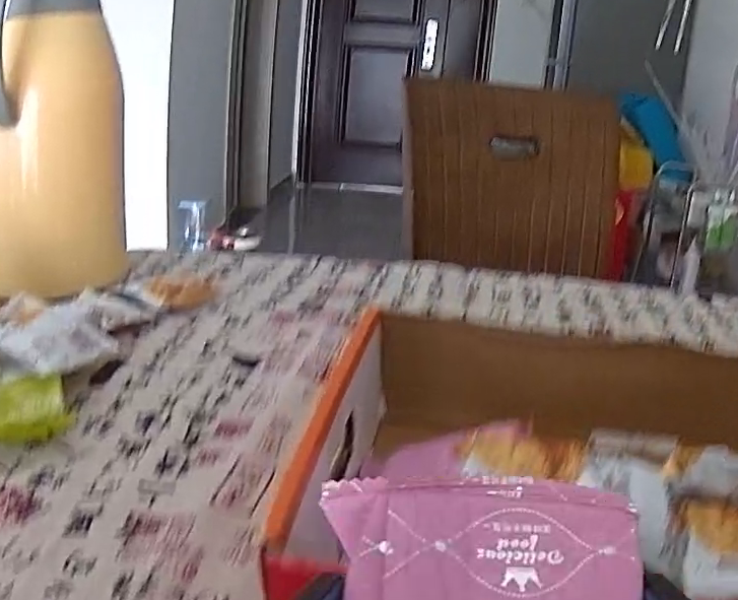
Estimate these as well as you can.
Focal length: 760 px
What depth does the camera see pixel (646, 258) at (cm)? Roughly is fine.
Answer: 233
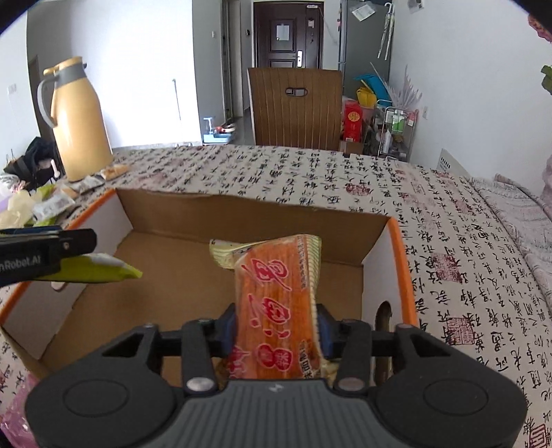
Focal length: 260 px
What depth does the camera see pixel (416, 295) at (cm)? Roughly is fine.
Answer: 24
